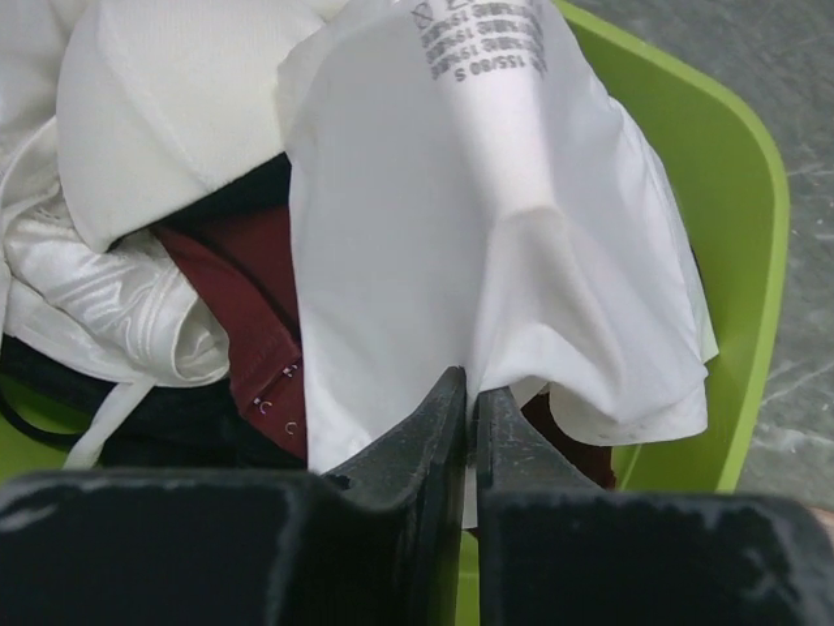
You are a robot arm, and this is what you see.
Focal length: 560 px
- claw tip to the white strap at (123, 398) distance: 0.161 metres
- gripper approach distance the green basket at (703, 129): 0.175 metres
- the green basket at (703, 129) left-right relation to gripper: right
